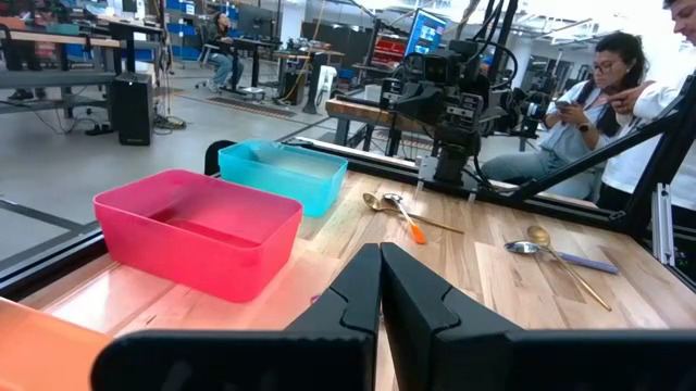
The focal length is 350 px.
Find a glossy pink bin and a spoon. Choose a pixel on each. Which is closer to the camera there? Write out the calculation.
Glossy pink bin: at (197, 244), depth: about 31.8 cm
Spoon: at (539, 238), depth: about 57.0 cm
Comparison: 31.8 < 57.0
Closer: glossy pink bin
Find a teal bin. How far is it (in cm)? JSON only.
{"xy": [259, 169], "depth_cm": 53.1}
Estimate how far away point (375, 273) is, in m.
0.082
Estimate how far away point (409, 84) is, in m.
0.575
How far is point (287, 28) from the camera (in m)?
4.512
